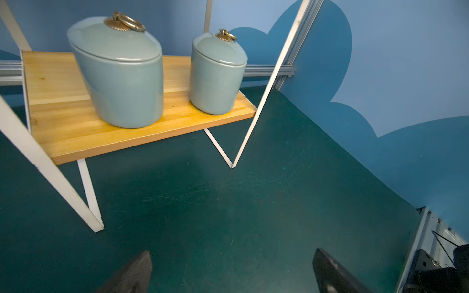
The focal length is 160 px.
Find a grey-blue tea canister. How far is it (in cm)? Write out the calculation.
Pixel: (118, 53)
Endpoints: (85, 84), (162, 54)
Span in the image = √((162 − 85)² + (84 − 54)²) = 83 px
Actual span ≈ 7.6 cm
Depth = focal length × actual span ÷ span in the image = 160 × 7.6 ÷ 83 = 14.7 cm
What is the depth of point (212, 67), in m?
0.201
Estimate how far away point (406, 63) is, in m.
0.491
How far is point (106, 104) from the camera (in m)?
0.167
